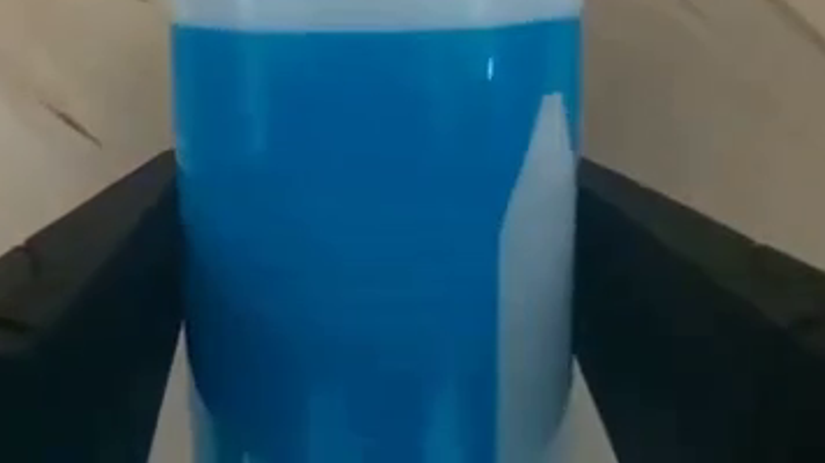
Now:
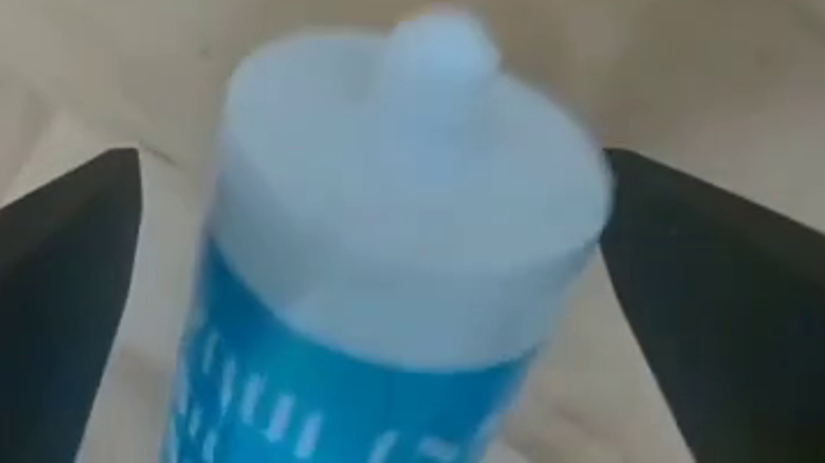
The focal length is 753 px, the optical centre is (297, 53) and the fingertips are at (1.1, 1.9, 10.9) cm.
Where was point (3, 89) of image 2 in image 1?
out of view
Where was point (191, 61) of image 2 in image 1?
[121, 4]
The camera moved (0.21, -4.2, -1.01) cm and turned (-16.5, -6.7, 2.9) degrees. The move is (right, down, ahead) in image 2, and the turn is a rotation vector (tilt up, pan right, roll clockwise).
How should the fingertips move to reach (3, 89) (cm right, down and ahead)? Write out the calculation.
Same point in image 1: out of view, so can't triangulate
Depth ≈ 13.9 cm
Right of the camera = (x − centre x) × depth ÷ focal length = (3 − 297) × 13.9 ÷ 753 = -5.4 cm
Down from the camera = (y − centre y) × depth ÷ focal length = (89 − 53) × 13.9 ÷ 753 = 0.7 cm
From the fingertips = (right, down, depth) − fingertips = (-5.4, 0.7, 13.9) − (1.1, 1.9, 10.9) = (-6.5, -1.2, 3.0) cm
Is that point where the fingertips would close? no
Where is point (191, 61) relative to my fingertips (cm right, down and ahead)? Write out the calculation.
Same point in image 1: (121, 4)
Lens distortion: small
Without the rotation = (121, 4) rotated by (16.5, 6.7, -2.9) degrees = (197, -214)
Parallax in y = -214 − 61 = -275 px
Pixels from centre = -214 − 53 = -267 px
Depth = (focal length × move down − pixels from centre × move ahead) ÷ parallax = (753 × (-4.2) − (-267) × (-1.01)) ÷ (-275) = (-3162.6 − 269.67) ÷ (-275) = -3432.27 ÷ (-275) = 12.5 cm
Right of the camera = (x − centre x) × depth ÷ focal length = (191 − 297) × 12.5 ÷ 753 = -1.8 cm
Down from the camera = (y − centre y) × depth ÷ focal length = (61 − 53) × 12.5 ÷ 753 = 0.1 cm
From the fingertips = (right, down, depth) − fingertips = (-1.8, 0.1, 12.5) − (1.1, 1.9, 10.9) = (-2.9, -1.8, 1.6) cm
Is that point where the fingertips would close? no
